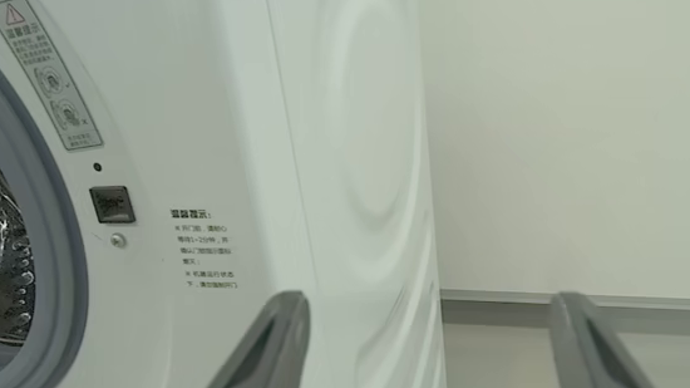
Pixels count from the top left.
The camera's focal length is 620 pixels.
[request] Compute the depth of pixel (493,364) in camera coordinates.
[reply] 95.8 cm from the camera.
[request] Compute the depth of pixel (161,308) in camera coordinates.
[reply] 36.6 cm from the camera.
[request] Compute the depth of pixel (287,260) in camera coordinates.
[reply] 34.4 cm from the camera.
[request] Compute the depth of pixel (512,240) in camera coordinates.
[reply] 95.6 cm from the camera.
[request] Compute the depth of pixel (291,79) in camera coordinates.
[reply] 36.0 cm from the camera.
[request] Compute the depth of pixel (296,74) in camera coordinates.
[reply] 36.8 cm from the camera.
